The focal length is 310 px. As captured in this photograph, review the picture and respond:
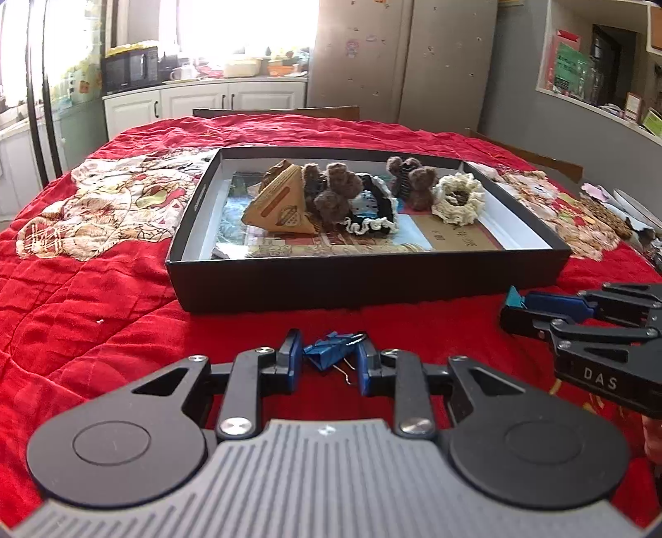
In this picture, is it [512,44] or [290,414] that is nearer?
[290,414]

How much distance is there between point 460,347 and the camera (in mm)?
176

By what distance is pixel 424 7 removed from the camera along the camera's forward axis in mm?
1039

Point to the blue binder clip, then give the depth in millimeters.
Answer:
(328,352), 140 millimeters

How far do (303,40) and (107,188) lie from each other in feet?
6.457

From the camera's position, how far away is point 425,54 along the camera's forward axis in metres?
1.196

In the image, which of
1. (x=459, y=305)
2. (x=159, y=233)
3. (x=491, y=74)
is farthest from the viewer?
(x=491, y=74)

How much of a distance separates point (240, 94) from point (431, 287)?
1.805 meters

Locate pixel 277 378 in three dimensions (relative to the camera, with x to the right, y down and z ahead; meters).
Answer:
(-0.018, 0.041, 0.102)

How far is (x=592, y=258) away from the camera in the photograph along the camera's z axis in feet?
0.954

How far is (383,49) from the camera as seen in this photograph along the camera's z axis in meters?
1.185

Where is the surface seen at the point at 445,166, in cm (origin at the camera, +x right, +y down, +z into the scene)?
(16.0, -13.2, 38.4)

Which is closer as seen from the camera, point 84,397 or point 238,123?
point 84,397

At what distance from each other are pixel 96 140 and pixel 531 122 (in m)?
2.637

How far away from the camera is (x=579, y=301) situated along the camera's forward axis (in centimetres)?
15.8

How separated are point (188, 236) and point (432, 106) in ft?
5.002

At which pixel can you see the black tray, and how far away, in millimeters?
(372, 285), 190 millimeters

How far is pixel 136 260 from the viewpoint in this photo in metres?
0.216

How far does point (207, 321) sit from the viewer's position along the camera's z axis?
179 millimetres
